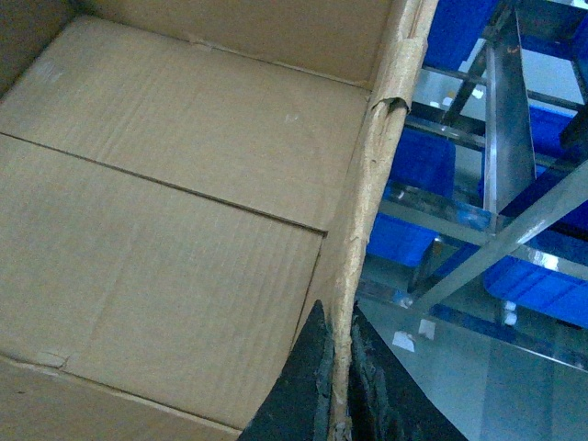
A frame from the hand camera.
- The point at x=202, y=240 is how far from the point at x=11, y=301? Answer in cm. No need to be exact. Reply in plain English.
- I'd say 13 centimeters.
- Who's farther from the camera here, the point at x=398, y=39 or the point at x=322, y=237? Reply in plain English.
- The point at x=322, y=237 is further.
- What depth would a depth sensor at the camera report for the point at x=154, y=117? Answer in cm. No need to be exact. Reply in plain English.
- About 30 centimeters from the camera.
